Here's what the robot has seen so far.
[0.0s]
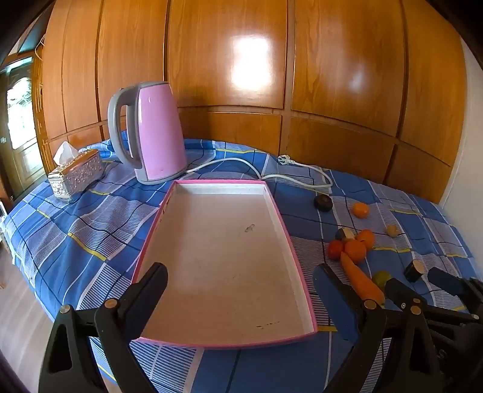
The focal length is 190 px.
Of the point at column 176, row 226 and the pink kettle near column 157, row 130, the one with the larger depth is the pink kettle near column 157, row 130.
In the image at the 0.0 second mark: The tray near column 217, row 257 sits 0.241 meters from the camera.
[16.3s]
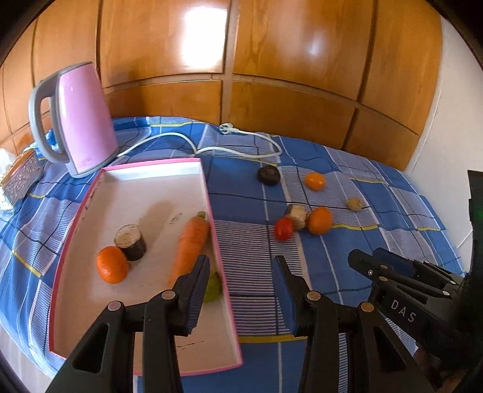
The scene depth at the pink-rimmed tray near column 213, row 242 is 0.190 meters.
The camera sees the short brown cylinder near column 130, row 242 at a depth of 0.168 meters.
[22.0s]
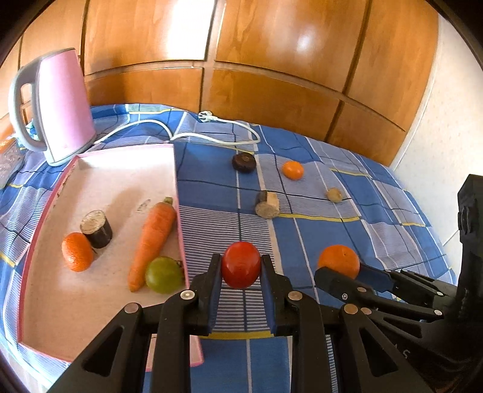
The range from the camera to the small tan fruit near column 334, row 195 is 0.287 meters.
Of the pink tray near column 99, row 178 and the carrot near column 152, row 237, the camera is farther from the pink tray.
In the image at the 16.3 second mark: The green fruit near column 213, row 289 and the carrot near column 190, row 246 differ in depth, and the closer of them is the green fruit.
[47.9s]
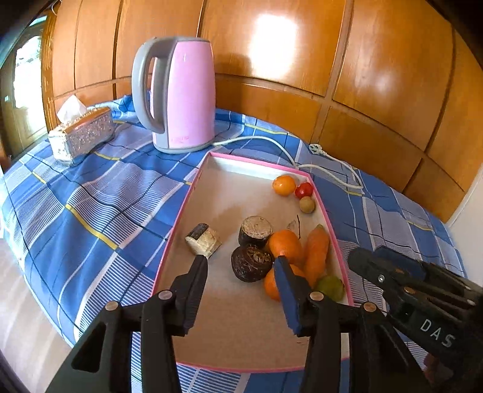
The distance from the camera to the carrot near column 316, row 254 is 0.189 meters.
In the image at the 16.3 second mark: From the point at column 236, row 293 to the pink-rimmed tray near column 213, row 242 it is 0.057 meters.
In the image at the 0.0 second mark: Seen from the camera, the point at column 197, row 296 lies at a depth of 0.191 meters.
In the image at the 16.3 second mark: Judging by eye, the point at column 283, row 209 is 0.277 meters from the camera.
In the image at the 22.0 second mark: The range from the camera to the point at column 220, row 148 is 0.327 meters.
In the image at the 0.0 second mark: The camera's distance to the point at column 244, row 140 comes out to 0.533 meters.
